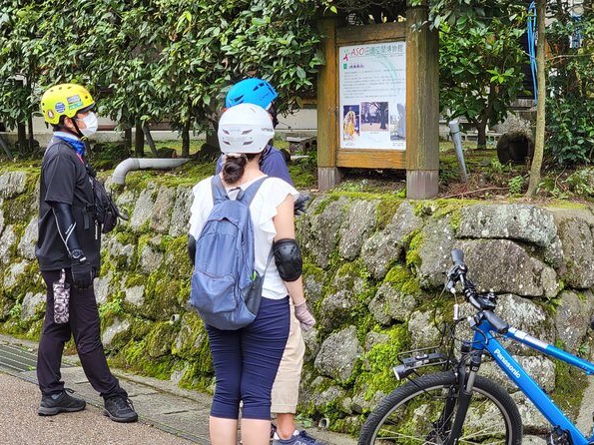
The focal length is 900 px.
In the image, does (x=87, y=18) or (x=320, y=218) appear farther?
(x=87, y=18)

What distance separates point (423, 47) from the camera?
6.07 metres

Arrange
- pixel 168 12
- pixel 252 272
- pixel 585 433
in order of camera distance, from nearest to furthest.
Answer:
1. pixel 252 272
2. pixel 585 433
3. pixel 168 12

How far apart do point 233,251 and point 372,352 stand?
6.26ft

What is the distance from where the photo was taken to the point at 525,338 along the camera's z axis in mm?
4351

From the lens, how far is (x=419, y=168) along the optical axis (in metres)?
6.16

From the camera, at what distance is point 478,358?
4.38 meters

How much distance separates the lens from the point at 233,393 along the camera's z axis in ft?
14.0

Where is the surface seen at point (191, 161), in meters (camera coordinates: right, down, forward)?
(-1.02, -0.59, 8.75)

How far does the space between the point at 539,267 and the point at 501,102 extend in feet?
6.94

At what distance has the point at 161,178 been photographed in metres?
8.27

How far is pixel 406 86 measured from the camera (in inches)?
242

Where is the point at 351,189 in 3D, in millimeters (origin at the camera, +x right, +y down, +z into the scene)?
(405, -247, 6668)

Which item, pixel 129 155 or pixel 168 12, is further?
pixel 129 155

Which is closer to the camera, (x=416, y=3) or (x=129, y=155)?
(x=416, y=3)

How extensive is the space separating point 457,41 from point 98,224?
3.07 metres

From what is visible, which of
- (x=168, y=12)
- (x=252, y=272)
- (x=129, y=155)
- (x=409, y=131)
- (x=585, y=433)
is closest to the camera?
(x=252, y=272)

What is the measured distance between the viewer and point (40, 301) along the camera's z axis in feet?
28.7

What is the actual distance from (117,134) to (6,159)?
138cm

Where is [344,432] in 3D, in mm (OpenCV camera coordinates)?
(301, 1318, 5665)

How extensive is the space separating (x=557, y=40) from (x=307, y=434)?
11.2ft

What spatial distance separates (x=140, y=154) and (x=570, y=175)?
4848 mm

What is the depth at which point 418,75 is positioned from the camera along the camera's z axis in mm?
6073
